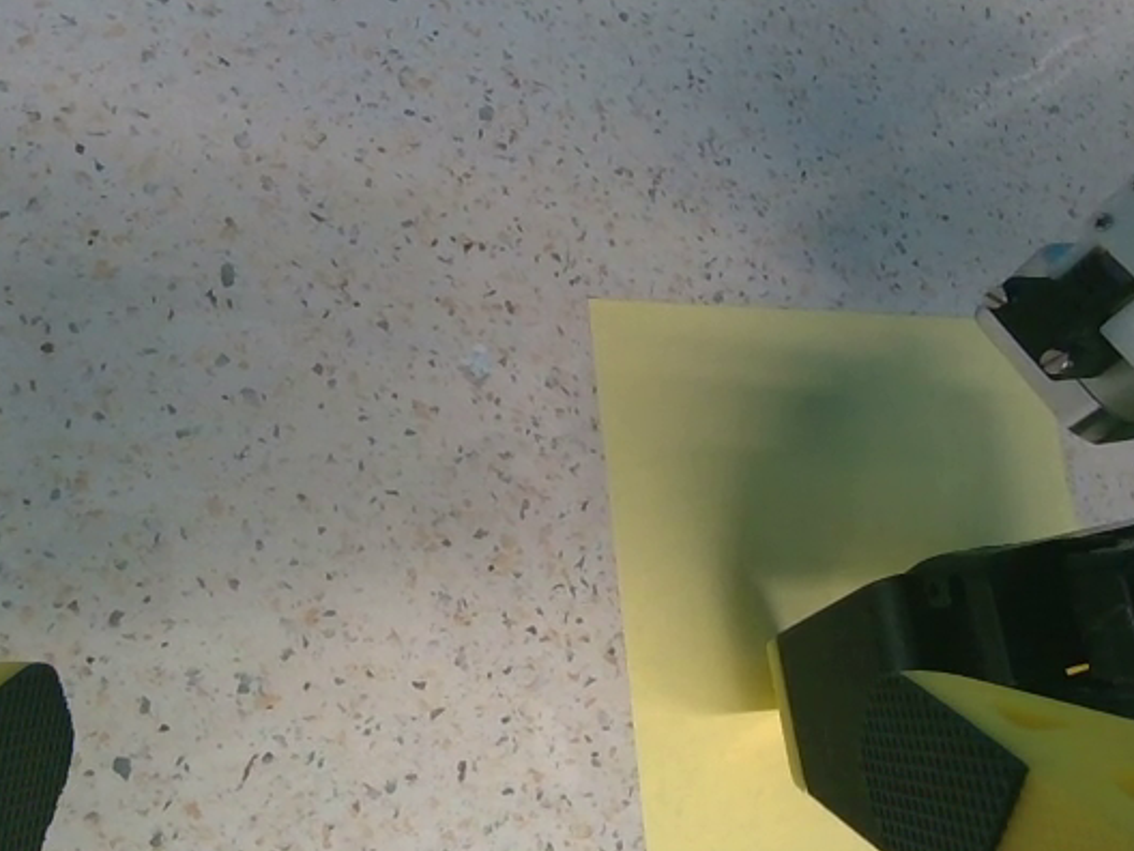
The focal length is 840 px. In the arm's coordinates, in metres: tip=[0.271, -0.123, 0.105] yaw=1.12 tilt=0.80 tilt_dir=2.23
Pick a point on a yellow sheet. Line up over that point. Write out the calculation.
Yellow sheet: pixel (800, 454)
Spot straight below the gripper: (281, 651)
Offset right in the image ≈ 0.150 m
Offset up in the image ≈ 0.053 m
Image right, in the arm's axes = (cos(yaw), sin(yaw)) = (cos(1.12), sin(1.12)) = (0.436, 0.900)
Image up, in the arm's axes = (-sin(yaw), cos(yaw)) = (-0.900, 0.436)
Move = offset right × image right + offset up × image up = 0.150 × (0.436, 0.900) + 0.053 × (-0.900, 0.436) = (0.018, 0.158) m
Goal = tip + move = (0.271, -0.123) + (0.018, 0.158) = (0.289, 0.035) m
Distance to move = √(0.018² + 0.158²) = 0.159 m
Lined up before moving (within 0.02 m)? 0.159 ≥ 0.02, so no
